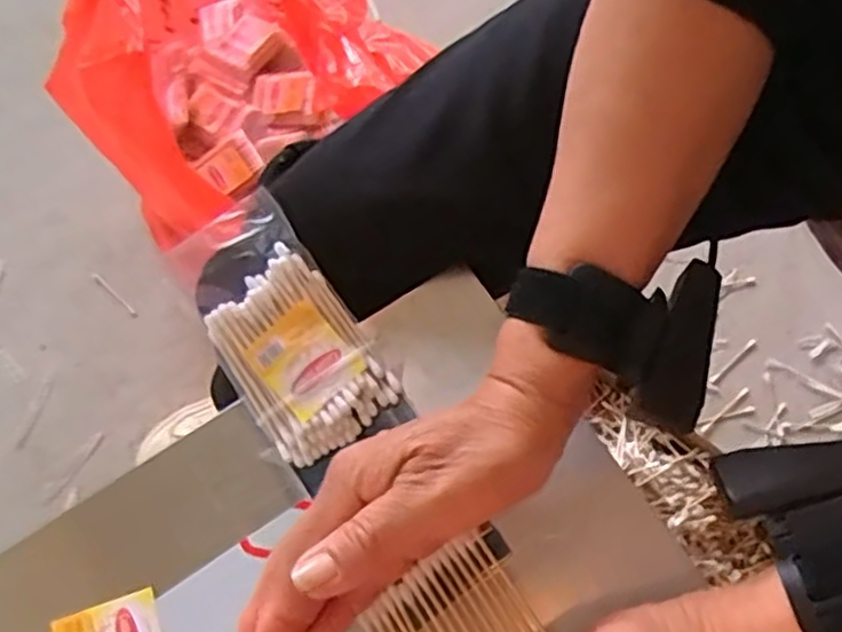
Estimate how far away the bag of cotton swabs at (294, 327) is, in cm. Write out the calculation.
Edges: (207, 225), (354, 442)
Actual size ~ 12.3 cm
Size in pixels = sqrt((354 - 207)**2 + (442 - 225)**2) = 262 px
Focal length ~ 760 px
Distance = focal length * actual size / size in pixels = 760 * 12.3 / 262 = 35.7 cm
